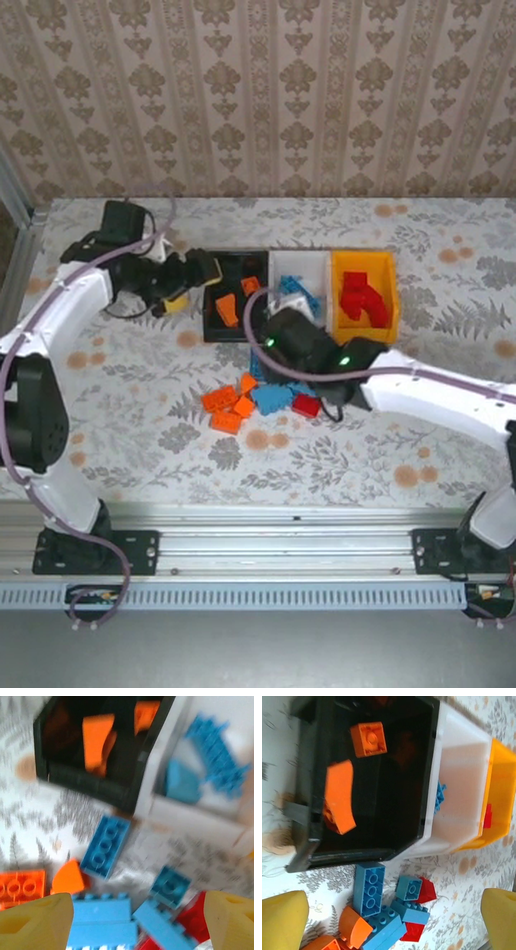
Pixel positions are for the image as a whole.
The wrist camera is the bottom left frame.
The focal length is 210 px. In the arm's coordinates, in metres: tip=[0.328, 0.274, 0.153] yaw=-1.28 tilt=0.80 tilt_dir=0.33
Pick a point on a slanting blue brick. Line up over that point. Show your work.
Slanting blue brick: pixel (104, 847)
Going straight down, the gripper lands at: (142, 900)
Error right in the picture: about -0.039 m
Error up in the picture: about 0.054 m
Picture right, in the arm's axes = (cos(yaw), sin(yaw)) = (cos(-1.28), sin(-1.28)) = (0.287, -0.958)
Picture up, in the arm's axes = (-sin(yaw), cos(yaw)) = (0.958, 0.287)
Move = error right * picture right + error up * picture up = -0.039 * (0.287, -0.958) + 0.054 * (0.958, 0.287) = (0.041, 0.053) m
Goal = tip + move = (0.328, 0.274) + (0.041, 0.053) = (0.369, 0.327) m
Length of the move = sqrt(0.041^2 + 0.053^2) = 0.067 m
Lined up already (within 0.02 m)? 0.067 >= 0.02, so no
